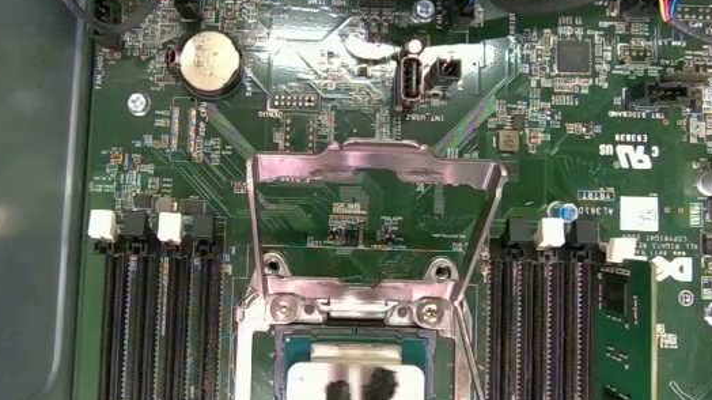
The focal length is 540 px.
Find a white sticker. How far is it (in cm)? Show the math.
Position in the image: (640, 210)
Edges: (620, 214), (658, 214)
Apparent size = 658 − 620 = 38 px
Real size ≈ 1.3 cm
Depth = focal length × real size / apparent size = 540 × 1.3 / 38 = 18.5 cm
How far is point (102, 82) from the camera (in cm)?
18.1
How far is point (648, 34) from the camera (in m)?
0.18
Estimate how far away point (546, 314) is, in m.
0.17
